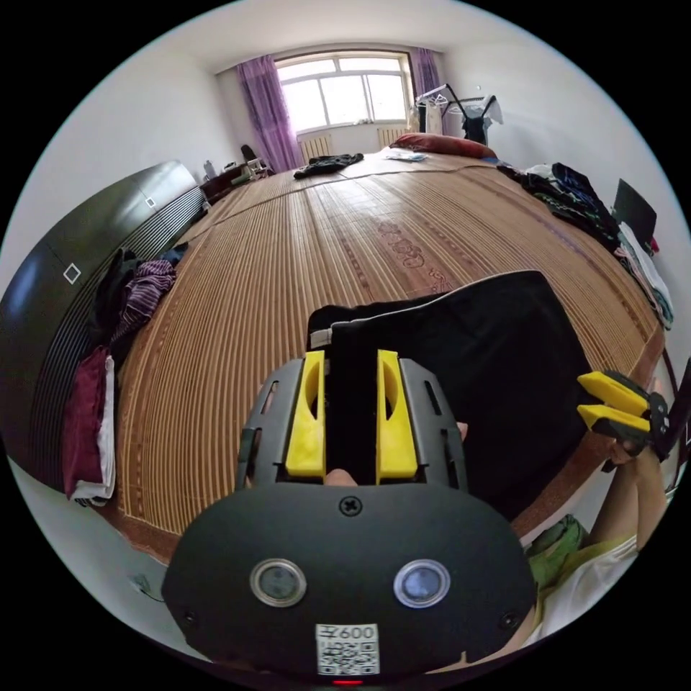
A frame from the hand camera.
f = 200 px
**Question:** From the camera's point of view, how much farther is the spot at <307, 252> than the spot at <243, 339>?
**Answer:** The gap is 13.3 centimeters.

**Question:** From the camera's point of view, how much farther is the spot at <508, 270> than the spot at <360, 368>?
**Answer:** The gap is 12.7 centimeters.

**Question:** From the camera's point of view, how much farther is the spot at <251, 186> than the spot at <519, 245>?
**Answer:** The gap is 100.4 centimeters.

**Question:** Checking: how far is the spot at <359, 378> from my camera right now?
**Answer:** Depth: 24.5 centimeters.

